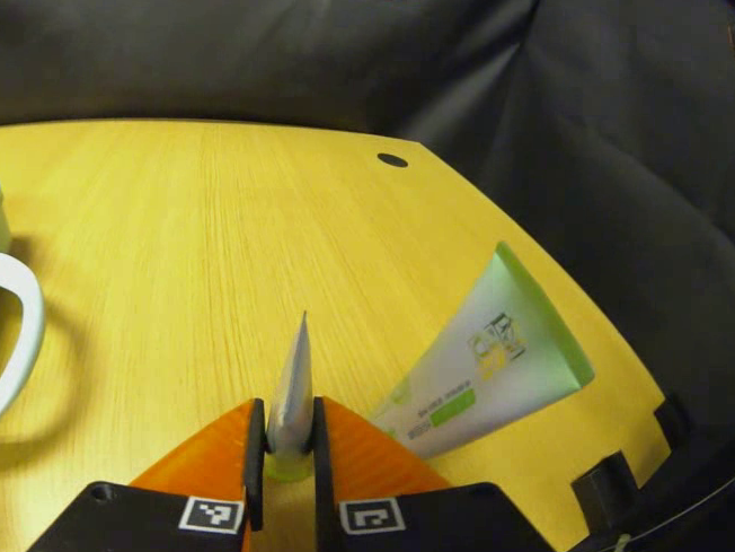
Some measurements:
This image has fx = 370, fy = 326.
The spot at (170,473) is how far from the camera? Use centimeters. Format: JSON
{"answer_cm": 7.6}
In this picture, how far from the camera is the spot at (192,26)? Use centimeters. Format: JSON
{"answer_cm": 37.8}
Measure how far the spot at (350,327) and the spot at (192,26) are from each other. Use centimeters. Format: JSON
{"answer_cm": 54.7}
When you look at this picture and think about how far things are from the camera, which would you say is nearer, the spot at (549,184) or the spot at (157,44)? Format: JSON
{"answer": "spot at (157,44)"}
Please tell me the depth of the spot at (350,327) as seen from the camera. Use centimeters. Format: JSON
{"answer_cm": 26.2}
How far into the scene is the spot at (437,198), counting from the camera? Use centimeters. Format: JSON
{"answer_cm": 50.2}
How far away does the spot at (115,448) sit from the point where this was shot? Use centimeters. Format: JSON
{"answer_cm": 13.5}
